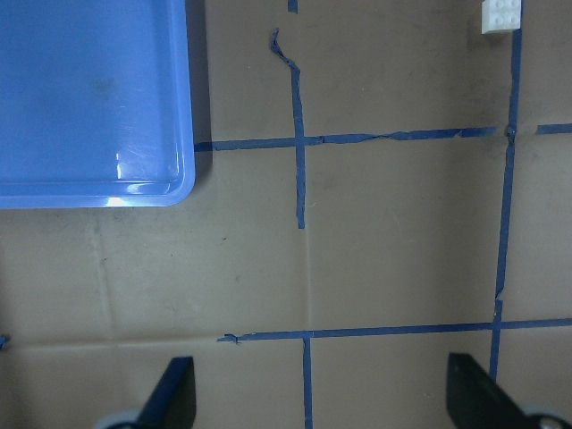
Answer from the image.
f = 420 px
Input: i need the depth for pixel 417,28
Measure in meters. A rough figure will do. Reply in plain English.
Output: The z-distance from the camera to pixel 417,28 is 0.44 meters.
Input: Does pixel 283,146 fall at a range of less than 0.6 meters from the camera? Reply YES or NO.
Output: YES
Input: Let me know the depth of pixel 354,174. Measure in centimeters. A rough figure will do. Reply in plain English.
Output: Measured from the camera, pixel 354,174 is 48 centimeters away.
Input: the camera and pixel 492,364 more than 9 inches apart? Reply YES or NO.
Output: YES
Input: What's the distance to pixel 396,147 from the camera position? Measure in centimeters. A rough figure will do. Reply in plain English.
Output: The depth of pixel 396,147 is 47 centimeters.
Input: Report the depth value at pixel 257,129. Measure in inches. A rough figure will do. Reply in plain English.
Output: In camera coordinates, pixel 257,129 has a depth of 18 inches.
